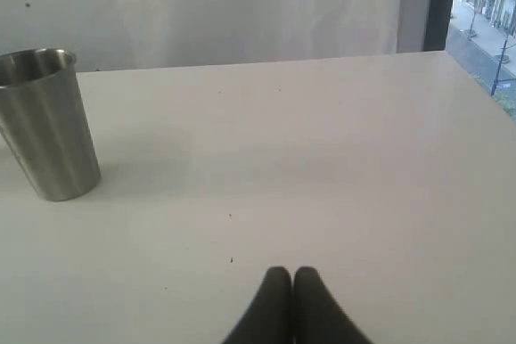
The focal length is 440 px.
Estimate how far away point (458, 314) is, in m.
0.309
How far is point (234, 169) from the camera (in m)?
0.473
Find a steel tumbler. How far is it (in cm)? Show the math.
Pixel: (45, 123)
Endpoints: (26, 50), (59, 201)
Apparent size = sqrt((59 - 26)^2 + (201 - 50)^2) = 155 px
True size: about 14.6 cm
Depth = focal length * true size / apparent size = 440 * 14.6 / 155 = 41.4 cm
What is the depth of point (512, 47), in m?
2.561
